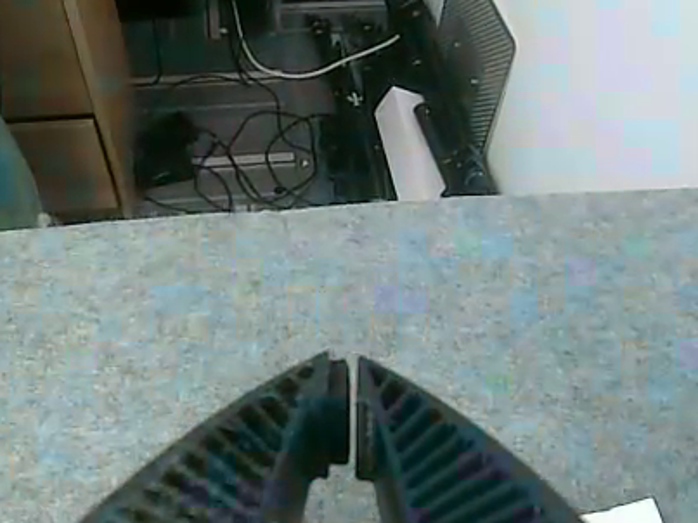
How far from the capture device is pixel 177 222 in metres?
0.433

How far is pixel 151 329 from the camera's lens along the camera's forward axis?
15.56 inches

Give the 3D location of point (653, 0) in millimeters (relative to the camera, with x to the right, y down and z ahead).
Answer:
(286, -245, 723)

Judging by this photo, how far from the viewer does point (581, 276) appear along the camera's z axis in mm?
412

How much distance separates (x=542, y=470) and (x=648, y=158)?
0.494 meters

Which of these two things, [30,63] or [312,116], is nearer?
[30,63]

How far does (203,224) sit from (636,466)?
251 millimetres

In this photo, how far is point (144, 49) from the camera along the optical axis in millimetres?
1609

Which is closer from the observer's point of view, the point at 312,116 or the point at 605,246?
the point at 605,246

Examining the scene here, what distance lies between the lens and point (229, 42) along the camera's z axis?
162.7 cm

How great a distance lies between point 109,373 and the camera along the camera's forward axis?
383mm

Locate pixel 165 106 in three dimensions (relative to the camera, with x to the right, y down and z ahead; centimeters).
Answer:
(-34.9, -29.6, 152.2)

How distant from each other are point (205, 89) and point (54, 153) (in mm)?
438

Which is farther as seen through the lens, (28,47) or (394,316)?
(28,47)

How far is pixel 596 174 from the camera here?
870 millimetres

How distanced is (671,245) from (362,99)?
1.109m

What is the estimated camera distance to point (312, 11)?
168.1 cm

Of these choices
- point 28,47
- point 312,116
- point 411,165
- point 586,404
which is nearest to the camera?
point 586,404

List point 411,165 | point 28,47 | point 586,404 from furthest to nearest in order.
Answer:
point 411,165 > point 28,47 > point 586,404

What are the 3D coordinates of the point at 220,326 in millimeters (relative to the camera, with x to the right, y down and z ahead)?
(-64, 32, 396)

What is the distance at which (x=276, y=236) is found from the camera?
428 mm

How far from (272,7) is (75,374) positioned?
4.744 ft

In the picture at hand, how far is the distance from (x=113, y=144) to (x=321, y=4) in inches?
25.94
